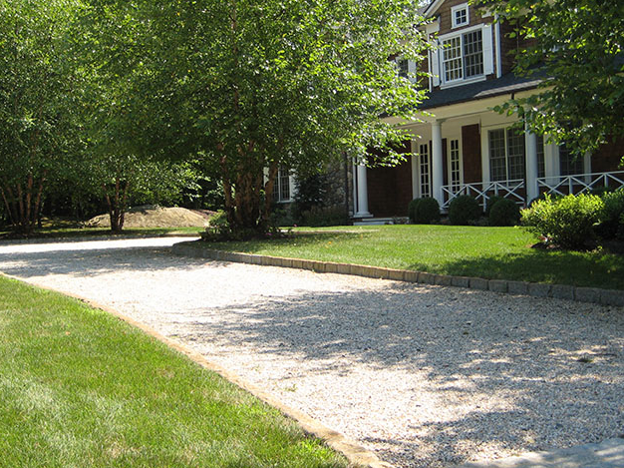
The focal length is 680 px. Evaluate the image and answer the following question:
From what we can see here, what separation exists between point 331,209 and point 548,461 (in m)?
24.1

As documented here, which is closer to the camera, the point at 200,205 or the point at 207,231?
the point at 207,231

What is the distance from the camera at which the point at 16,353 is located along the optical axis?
5.30 m

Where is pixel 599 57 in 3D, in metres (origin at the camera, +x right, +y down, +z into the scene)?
(3.30, -2.03, 7.76)

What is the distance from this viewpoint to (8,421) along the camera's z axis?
370cm

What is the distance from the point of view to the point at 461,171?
24.2m

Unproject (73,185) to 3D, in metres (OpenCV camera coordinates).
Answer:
(-9.49, -1.94, 27.64)

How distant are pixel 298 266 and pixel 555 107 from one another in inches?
226

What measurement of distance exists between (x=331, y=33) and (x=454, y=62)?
8.46 metres

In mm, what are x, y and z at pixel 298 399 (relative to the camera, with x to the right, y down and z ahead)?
(-90, 1116, 4598)

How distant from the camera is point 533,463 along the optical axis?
3306 millimetres

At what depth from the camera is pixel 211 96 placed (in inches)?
597

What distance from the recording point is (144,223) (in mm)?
28953

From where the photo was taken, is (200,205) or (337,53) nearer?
(337,53)

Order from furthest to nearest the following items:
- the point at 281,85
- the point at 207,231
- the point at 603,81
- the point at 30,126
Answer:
the point at 30,126
the point at 207,231
the point at 281,85
the point at 603,81

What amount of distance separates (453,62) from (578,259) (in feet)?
48.4

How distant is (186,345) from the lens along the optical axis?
6.29m

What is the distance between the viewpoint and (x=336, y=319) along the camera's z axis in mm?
7484

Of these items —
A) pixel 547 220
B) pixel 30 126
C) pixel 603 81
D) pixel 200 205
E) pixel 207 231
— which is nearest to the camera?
pixel 603 81

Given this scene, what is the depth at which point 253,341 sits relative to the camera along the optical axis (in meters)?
6.51

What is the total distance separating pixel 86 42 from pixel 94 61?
0.57 meters

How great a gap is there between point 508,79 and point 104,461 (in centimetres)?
2007
